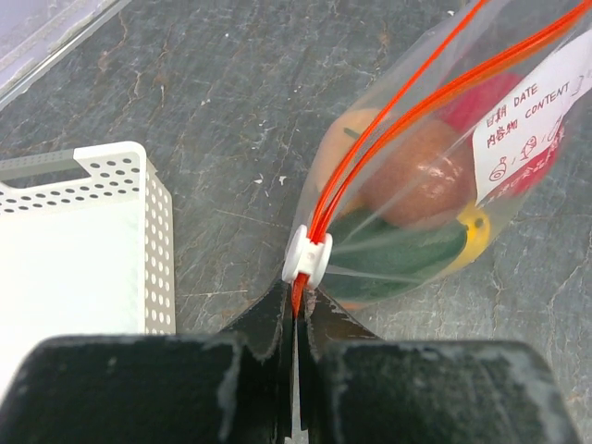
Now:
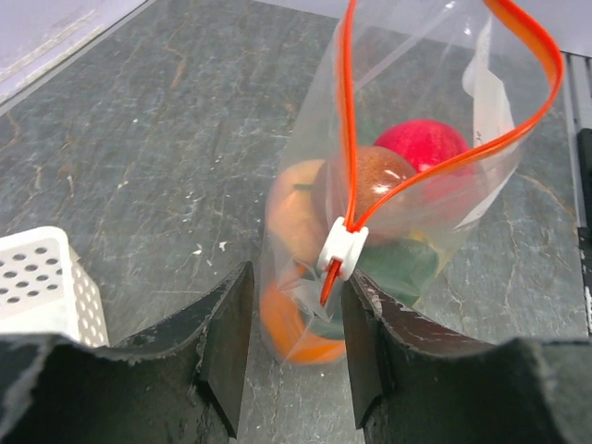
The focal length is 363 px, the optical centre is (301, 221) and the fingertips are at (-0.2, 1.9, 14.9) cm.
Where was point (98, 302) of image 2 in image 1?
[169, 209]
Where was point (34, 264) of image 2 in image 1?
[122, 170]
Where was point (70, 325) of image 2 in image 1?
[140, 231]
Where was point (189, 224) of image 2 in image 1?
[256, 152]
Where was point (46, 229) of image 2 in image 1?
[131, 144]
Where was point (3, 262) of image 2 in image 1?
[99, 165]
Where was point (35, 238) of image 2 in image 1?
[123, 150]
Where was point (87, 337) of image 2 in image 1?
[153, 241]
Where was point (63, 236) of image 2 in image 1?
[143, 152]
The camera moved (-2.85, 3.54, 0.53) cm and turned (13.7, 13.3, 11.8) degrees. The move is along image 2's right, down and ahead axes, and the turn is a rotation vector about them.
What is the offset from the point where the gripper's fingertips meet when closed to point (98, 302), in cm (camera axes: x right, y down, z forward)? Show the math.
Match in image 1: (169, 209)
Lens distortion: small
Corrected for the turn = (169, 209) rotated by (-13.7, -13.3, -11.8) degrees = (67, 343)
Disparity in y = 343 - 302 = 41 px
Pixels from centre = 343 - 221 = 122 px
Depth = (focal length * move down - pixels from centre * move ahead) / disparity = (363 * 3.54 - 122 * 0.53) / 41 = (1285.02 - 64.66) / 41 = 1220.36 / 41 = 29.8 cm
Right of the camera ~ -16.9 cm
Down from the camera ~ 6.8 cm
From the fingertips = (right, down, depth) - fingertips = (-16.9, 6.8, 29.8) - (-0.2, 1.9, 14.9) = (-16.7, 4.9, 14.9) cm
Between the fingers? no
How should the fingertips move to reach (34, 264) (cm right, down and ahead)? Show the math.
Match in image 1: (122, 170)
Lens distortion: small
Corrected for the turn = (122, 170) rotated by (-13.7, -13.3, -11.8) degrees = (1, 310)
Disparity in y = 310 - 264 = 46 px
Pixels from centre = 310 - 221 = 89 px
Depth = (focal length * move down - pixels from centre * move ahead) / disparity = (363 * 3.54 - 89 * 0.53) / 46 = (1285.02 - 47.17) / 46 = 1237.85 / 46 = 26.9 cm
Right of the camera ~ -20.1 cm
Down from the camera ~ 3.2 cm
From the fingertips = (right, down, depth) - fingertips = (-20.1, 3.2, 26.9) - (-0.2, 1.9, 14.9) = (-19.9, 1.3, 12.0) cm
Between the fingers? no
